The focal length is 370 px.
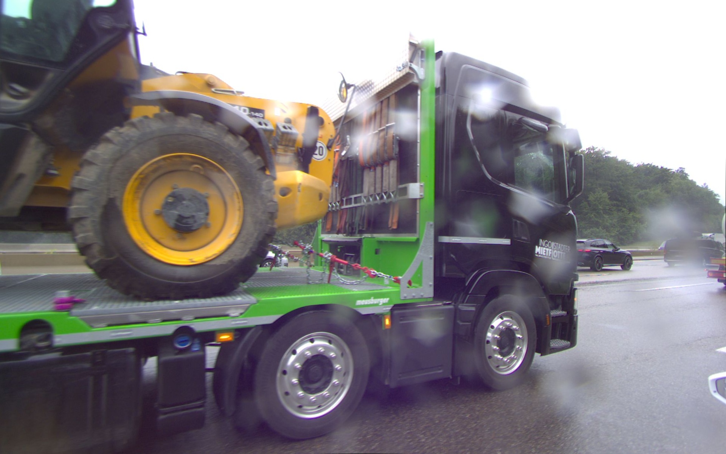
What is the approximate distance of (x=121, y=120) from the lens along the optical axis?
7.20ft

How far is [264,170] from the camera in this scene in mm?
3039

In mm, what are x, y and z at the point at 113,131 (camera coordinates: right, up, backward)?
(-1470, 552, -2170)

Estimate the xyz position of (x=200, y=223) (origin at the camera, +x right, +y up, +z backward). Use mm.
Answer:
(-1086, 39, -2443)

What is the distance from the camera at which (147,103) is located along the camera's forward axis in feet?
8.48

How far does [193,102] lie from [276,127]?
0.73 meters

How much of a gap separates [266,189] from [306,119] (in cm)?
96

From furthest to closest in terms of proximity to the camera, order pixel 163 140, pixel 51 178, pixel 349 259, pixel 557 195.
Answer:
pixel 557 195 > pixel 349 259 > pixel 163 140 > pixel 51 178

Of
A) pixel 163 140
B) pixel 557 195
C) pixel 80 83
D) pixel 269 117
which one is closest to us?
pixel 163 140

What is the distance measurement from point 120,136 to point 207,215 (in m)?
0.64

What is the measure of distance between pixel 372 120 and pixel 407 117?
1.33 feet

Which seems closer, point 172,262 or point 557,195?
point 172,262

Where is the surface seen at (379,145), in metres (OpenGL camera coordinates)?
(0.12, 0.72, -3.31)

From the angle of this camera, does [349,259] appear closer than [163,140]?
No

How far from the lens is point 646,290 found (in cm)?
1020

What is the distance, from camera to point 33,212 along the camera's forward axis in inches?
78.4

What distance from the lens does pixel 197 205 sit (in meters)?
2.45

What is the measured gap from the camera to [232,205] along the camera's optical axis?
2.56 meters

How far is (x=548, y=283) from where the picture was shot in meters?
4.05

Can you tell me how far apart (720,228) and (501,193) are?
44.2 ft

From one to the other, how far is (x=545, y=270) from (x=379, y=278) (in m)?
1.79

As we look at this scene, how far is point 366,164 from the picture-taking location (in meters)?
3.41

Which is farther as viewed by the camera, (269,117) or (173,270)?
(269,117)
